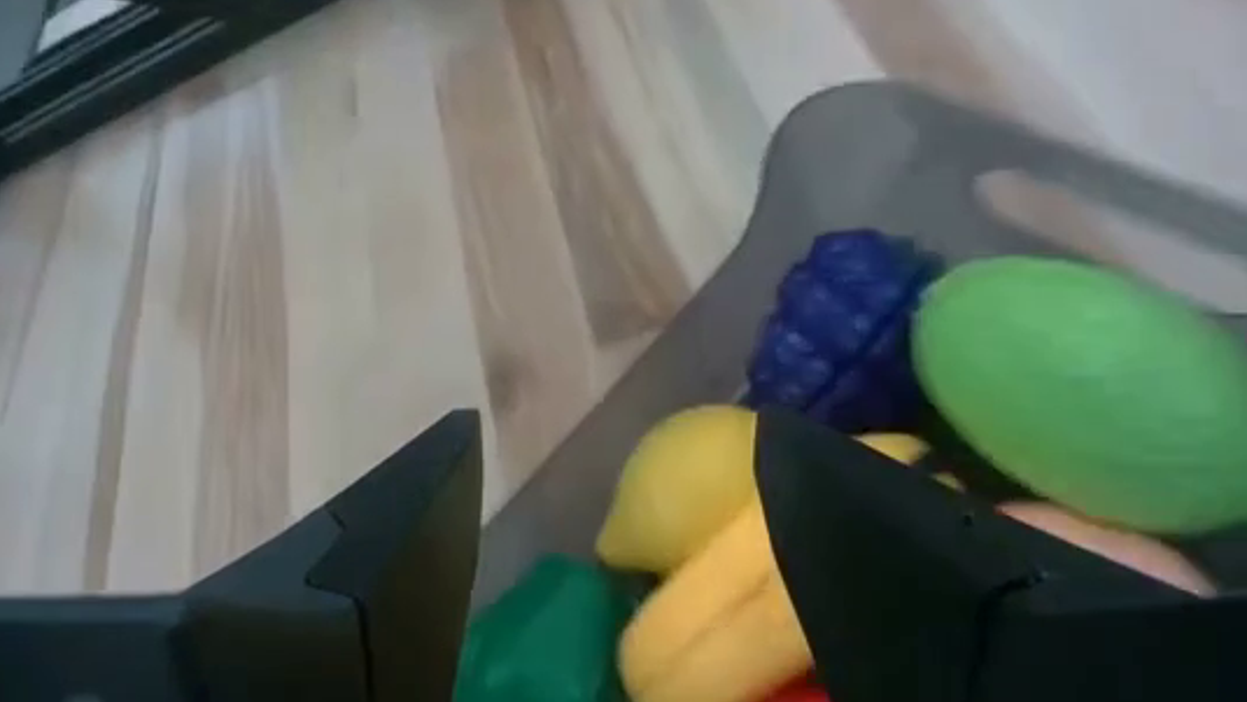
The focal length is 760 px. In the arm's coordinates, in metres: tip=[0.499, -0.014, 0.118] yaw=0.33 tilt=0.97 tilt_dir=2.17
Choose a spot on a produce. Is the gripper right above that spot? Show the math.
Produce: at (1061, 385)
Where the gripper would land: (714, 551)
Gap right in the image ≈ 0.072 m
Gap up in the image ≈ 0.021 m
Image right, in the arm's axes = (cos(yaw), sin(yaw)) = (cos(0.33), sin(0.33)) = (0.946, 0.324)
Image up, in the arm's axes = (-sin(yaw), cos(yaw)) = (-0.324, 0.946)
Move = gap right × image right + gap up × image up = 0.072 × (0.946, 0.324) + 0.021 × (-0.324, 0.946) = (0.061, 0.043) m
New position = tip + move = (0.499, -0.014) + (0.061, 0.043) = (0.560, 0.029) m
Length of the move = √(0.061² + 0.043²) = 0.075 m
Lined up (within 0.02 m)? 0.075 ≥ 0.02, so no
